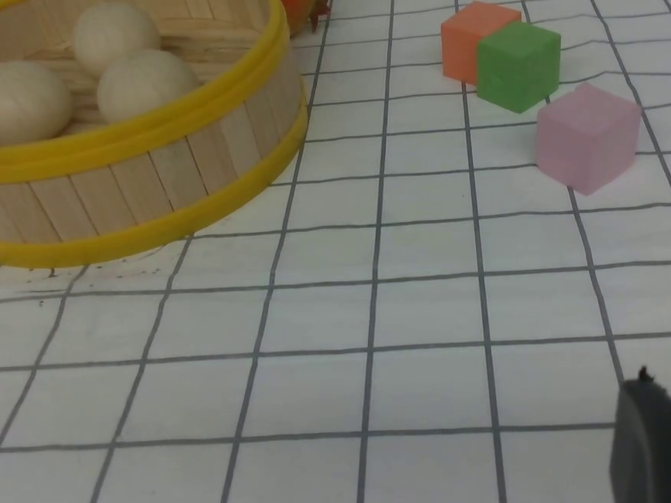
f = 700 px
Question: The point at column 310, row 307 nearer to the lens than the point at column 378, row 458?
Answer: nope

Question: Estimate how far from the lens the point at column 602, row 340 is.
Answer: 0.273 m

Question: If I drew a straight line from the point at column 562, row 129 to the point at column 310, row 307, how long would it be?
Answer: 0.147 m

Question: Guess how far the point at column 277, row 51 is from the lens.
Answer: 0.372 m

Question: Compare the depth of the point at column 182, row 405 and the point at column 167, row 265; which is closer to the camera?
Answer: the point at column 182, row 405

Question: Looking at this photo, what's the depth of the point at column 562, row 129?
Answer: 0.327 m

